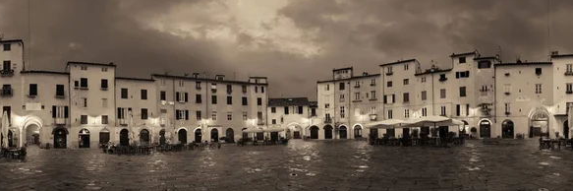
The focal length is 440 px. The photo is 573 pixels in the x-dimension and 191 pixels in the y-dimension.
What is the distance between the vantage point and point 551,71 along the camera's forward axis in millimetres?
49824

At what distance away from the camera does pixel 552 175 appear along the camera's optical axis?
40.7 ft

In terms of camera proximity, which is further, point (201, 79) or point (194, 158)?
point (201, 79)

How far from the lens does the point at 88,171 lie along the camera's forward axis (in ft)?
53.3

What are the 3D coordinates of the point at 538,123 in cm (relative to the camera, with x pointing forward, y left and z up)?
(4985, -2829, -315)

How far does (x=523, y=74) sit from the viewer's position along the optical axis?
166 ft

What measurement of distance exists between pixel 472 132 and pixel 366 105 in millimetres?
15156

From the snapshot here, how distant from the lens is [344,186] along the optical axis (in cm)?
1120

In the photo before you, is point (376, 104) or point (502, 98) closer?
point (502, 98)

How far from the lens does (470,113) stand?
171 feet

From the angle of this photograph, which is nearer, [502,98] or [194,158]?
[194,158]

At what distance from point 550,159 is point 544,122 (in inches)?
1425

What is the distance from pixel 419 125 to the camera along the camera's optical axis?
31851 mm

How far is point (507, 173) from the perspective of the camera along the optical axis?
1313 centimetres

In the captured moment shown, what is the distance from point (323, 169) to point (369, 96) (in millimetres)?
47857

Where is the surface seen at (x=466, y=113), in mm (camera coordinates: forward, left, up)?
(52589, -21351, -2159)

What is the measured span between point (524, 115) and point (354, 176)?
146 ft

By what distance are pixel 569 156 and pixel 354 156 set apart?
31.5ft

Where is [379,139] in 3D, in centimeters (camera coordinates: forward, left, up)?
(3645, -769, -360)

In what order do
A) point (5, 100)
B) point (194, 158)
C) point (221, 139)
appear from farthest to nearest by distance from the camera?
point (221, 139) → point (5, 100) → point (194, 158)

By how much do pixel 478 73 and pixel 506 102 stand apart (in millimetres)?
4582

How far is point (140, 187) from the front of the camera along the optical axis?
1162 cm

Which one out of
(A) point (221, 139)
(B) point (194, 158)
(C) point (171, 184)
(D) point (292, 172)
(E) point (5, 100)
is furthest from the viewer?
(A) point (221, 139)
